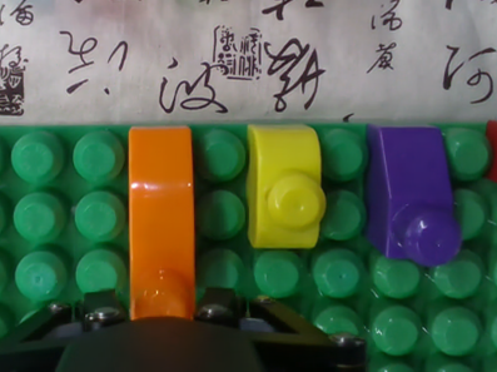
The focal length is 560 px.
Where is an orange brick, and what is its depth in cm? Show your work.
Pixel: (160, 150)
Opposite edges: (129, 223), (193, 222)
Size in pixels = sqrt((193 - 129)^2 + (223 - 222)^2) = 64 px
Real size ≈ 3.1 cm
Distance = focal length * real size / size in pixels = 560 * 3.1 / 64 = 27.1 cm
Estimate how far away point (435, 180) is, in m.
0.279
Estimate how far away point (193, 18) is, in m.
0.324
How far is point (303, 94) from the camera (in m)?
0.327
